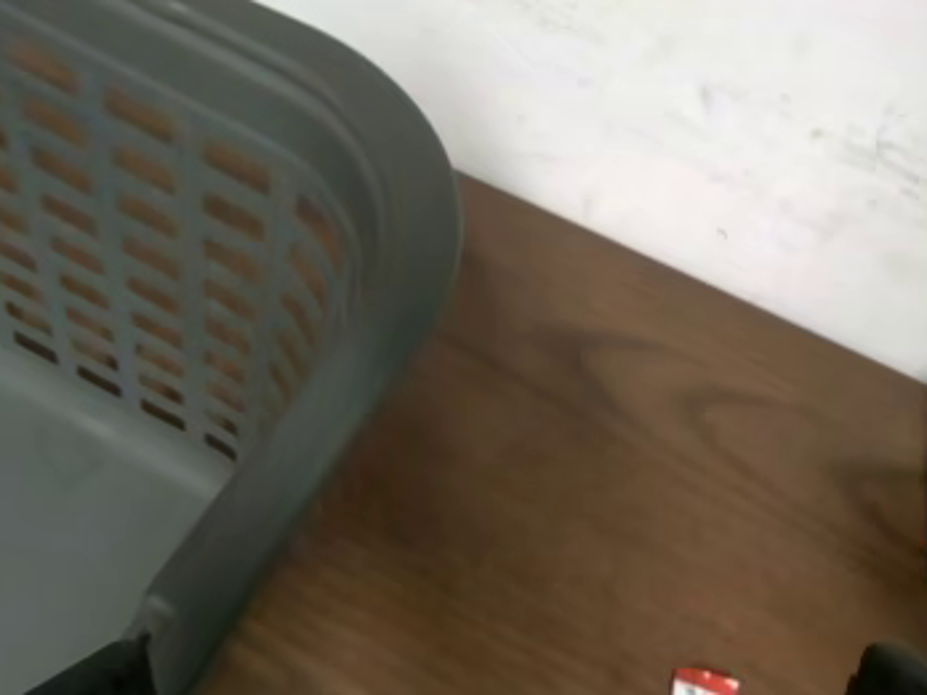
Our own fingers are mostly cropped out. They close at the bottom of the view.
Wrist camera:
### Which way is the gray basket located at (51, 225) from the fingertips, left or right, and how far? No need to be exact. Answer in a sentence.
The lateral offset of the gray basket from the gripper fingertips is 7 inches to the left.

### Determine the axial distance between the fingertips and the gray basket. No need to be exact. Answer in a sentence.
The axial distance from the jaws to the gray basket is 10 inches.

